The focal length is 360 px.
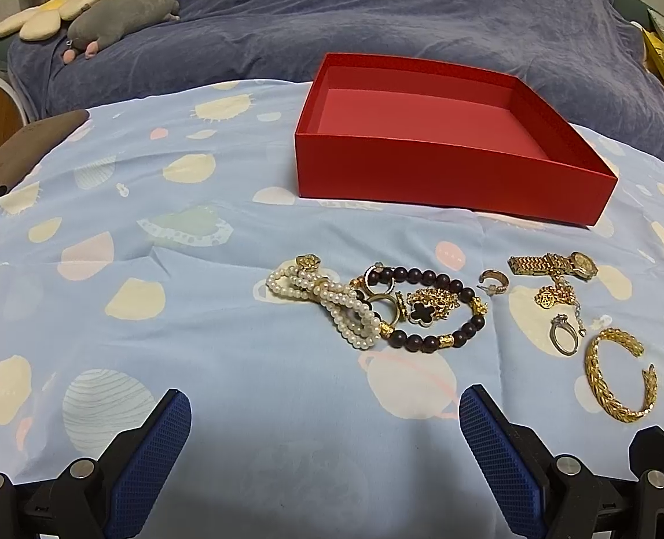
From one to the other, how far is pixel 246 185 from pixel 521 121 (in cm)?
32.8

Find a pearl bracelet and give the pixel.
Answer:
(325, 297)

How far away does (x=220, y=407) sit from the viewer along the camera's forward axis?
0.142 meters

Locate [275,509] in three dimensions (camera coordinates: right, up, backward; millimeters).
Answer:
(-21, -91, -114)

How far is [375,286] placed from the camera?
0.191 metres

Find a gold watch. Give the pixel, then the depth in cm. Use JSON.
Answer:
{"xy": [554, 265], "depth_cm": 20.4}

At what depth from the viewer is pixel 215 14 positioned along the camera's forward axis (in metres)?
0.949

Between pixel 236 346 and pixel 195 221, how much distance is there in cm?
9.2

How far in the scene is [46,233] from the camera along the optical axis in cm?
22.3

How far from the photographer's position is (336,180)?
0.235 metres

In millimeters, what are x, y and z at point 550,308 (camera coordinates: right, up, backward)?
(130, -21, -184)

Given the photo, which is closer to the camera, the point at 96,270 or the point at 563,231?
the point at 96,270

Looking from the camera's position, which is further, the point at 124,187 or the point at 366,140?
the point at 124,187

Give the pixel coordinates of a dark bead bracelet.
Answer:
(436, 336)

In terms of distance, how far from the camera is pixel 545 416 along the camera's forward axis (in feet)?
0.461

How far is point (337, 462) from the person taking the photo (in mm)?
129

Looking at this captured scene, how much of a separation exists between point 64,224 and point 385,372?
26.6 cm

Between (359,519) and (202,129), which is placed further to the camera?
(202,129)

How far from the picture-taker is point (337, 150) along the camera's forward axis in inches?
8.58

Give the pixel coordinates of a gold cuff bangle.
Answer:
[617,376]

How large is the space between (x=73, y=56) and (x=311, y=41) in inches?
30.99

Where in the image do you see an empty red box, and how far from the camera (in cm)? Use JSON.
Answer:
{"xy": [446, 179], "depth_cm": 22.6}
